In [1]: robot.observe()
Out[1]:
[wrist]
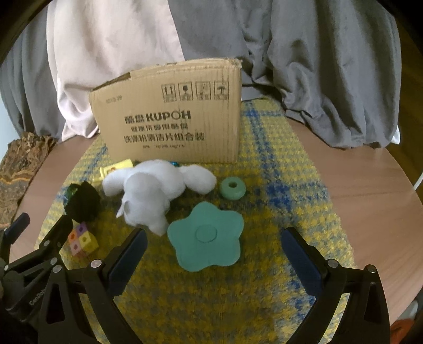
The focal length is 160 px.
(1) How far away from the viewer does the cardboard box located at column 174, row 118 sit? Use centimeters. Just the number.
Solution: 20.1
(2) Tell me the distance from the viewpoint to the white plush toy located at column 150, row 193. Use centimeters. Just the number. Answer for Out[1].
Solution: 15.9
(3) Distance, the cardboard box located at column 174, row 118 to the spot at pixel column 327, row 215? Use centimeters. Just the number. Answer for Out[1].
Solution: 24.6
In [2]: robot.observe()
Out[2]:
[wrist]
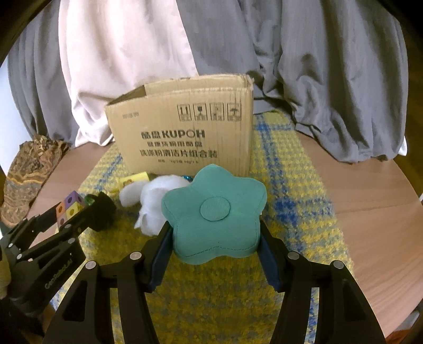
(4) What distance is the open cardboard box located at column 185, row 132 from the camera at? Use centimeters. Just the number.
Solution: 21.8
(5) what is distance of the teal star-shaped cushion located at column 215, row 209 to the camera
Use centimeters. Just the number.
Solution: 10.7
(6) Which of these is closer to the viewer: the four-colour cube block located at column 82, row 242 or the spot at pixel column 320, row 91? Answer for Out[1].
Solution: four-colour cube block located at column 82, row 242
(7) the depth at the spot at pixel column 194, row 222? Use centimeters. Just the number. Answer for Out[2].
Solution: 10.2
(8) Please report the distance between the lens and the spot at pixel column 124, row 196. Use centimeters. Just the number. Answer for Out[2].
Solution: 21.3
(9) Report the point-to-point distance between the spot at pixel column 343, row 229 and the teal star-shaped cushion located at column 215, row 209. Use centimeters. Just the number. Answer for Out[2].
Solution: 22.2
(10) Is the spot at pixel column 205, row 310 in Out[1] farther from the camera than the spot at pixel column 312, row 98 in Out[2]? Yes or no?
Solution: No
